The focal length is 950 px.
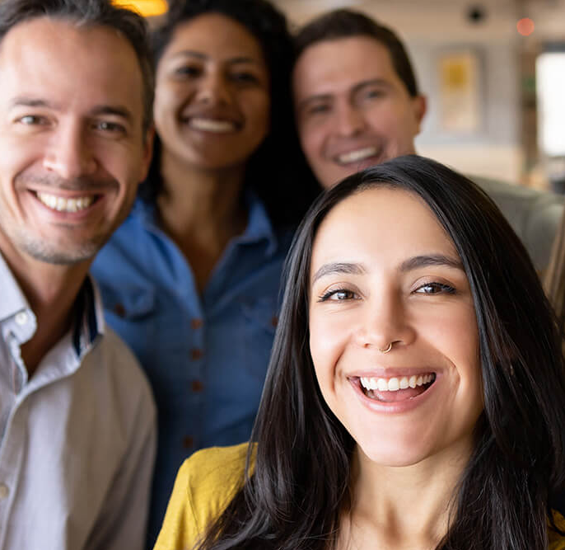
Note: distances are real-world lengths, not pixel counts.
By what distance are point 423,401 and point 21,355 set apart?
0.87 metres

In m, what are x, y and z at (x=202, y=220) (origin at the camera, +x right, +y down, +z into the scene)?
(-0.20, -0.14, 2.36)

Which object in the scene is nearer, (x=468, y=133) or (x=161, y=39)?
(x=161, y=39)

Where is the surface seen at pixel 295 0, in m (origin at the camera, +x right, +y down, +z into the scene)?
(0.13, -2.92, 10.14)

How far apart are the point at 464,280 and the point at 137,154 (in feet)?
2.64

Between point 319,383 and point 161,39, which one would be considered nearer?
point 319,383

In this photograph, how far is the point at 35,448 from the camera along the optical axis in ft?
5.82

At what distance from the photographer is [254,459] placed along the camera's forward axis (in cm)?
160

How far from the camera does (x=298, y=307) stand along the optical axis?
1.48 metres

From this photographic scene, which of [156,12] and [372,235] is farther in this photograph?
[156,12]

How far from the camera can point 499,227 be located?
4.55 ft

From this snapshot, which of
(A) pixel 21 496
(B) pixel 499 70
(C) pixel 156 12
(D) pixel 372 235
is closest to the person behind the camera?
(D) pixel 372 235

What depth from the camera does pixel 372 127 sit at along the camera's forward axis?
227 cm

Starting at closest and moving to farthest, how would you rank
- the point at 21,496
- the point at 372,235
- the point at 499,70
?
1. the point at 372,235
2. the point at 21,496
3. the point at 499,70

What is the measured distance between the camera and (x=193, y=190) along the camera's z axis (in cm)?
233

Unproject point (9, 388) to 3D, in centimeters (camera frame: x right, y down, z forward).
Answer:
(-51, 21, 177)

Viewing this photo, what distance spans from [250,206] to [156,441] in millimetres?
646

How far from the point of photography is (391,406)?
132cm

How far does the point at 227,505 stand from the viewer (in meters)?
1.53

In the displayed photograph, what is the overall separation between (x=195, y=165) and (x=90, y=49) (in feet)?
1.75

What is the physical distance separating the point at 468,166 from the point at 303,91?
9.56 meters

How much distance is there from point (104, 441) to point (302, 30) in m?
1.15

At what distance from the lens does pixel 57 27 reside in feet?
5.95
